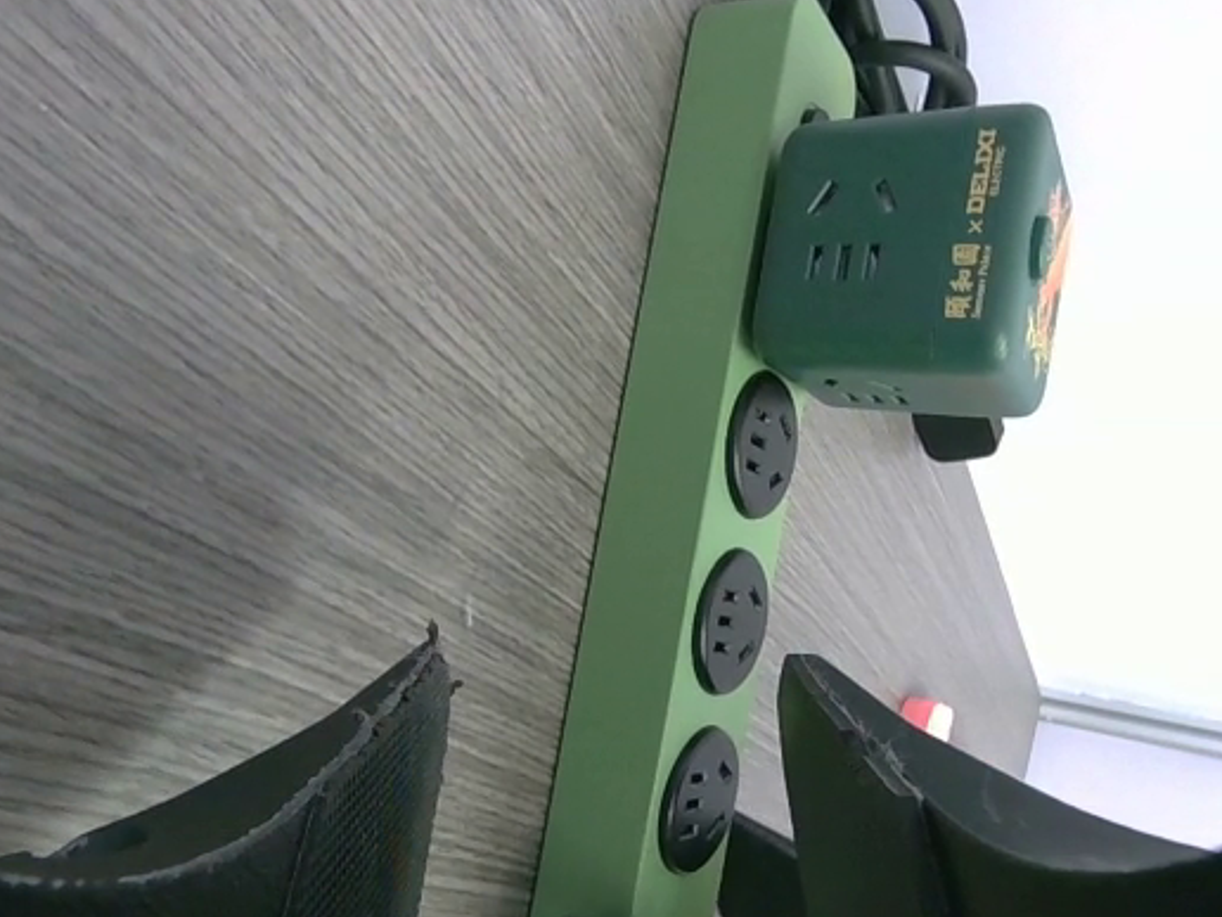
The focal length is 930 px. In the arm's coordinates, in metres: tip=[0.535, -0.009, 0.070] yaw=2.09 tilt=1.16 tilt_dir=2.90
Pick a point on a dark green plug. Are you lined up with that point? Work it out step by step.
Dark green plug: at (920, 228)
Going straight down, the gripper lands at: (392, 629)
Gap right in the image ≈ 0.086 m
Gap up in the image ≈ 0.080 m
Image right, in the arm's axes = (cos(yaw), sin(yaw)) = (cos(2.09), sin(2.09)) = (-0.496, 0.868)
Image up, in the arm's axes = (-sin(yaw), cos(yaw)) = (-0.868, -0.496)
Move = gap right · image right + gap up · image up = 0.086 · (-0.496, 0.868) + 0.080 · (-0.868, -0.496) = (-0.112, 0.035) m
Goal = tip + move = (0.535, -0.009) + (-0.112, 0.035) = (0.423, 0.026) m
Distance to move = √((-0.112)² + 0.035²) = 0.117 m
Lined up (within 0.02 m)? 0.117 ≥ 0.02, so no
